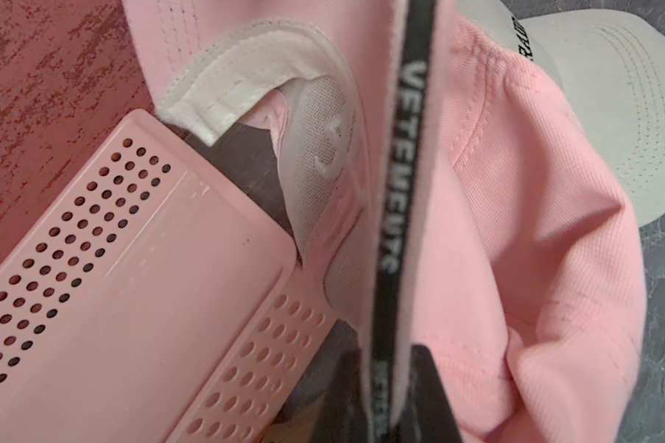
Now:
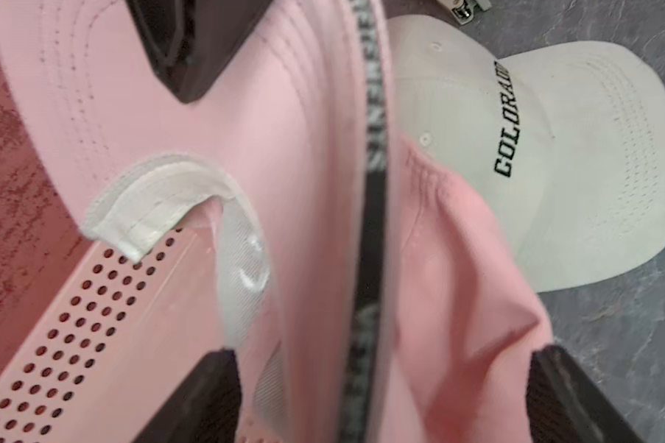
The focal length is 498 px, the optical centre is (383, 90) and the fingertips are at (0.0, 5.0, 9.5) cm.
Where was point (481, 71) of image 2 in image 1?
[503, 19]
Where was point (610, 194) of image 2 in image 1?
[620, 155]
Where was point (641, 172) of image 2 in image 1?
[652, 135]
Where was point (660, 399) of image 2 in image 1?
[657, 353]
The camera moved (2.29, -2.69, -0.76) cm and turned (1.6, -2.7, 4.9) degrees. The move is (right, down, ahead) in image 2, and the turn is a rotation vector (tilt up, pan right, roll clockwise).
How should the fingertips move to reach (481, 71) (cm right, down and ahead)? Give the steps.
Same point in image 1: (503, 19)
Lens distortion: small, but non-square pixels can throw off triangulation
Depth ≈ 31.9 cm
Right of the camera = (x − centre x) × depth / focal length = (481 − 383) × 31.9 / 498 = 6.3 cm
Down from the camera = (y − centre y) × depth / focal length = (71 − 90) × 31.9 / 498 = -1.2 cm
Offset = (right, down, depth) − fingertips = (6.3, -1.2, 31.9) − (0.0, 5.0, 9.5) = (6.3, -6.2, 22.4) cm
Between the fingers? no
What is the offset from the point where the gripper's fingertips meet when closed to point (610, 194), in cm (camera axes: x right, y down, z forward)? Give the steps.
Same point in image 1: (620, 155)
Lens distortion: small
Corrected for the turn = (620, 155) rotated by (-1.6, 2.7, -4.9) degrees = (656, 149)
Shift in x = 656 − 610 = 46 px
Pixels from centre = 656 − 383 = 273 px
Depth = (focal length × move right − pixels from centre × move ahead) / shift = (498 × 2.29 − 273 × (-0.76)) / 46 = (1140.42 − (-207.48)) / 46 = 1347.9 / 46 = 29.3 cm
Right of the camera ≈ 13.4 cm
Down from the camera ≈ 5.7 cm
Offset = (right, down, depth) − fingertips = (13.4, 5.7, 29.3) − (0.0, 5.0, 9.5) = (13.4, 0.7, 19.8) cm
Between the fingers? no
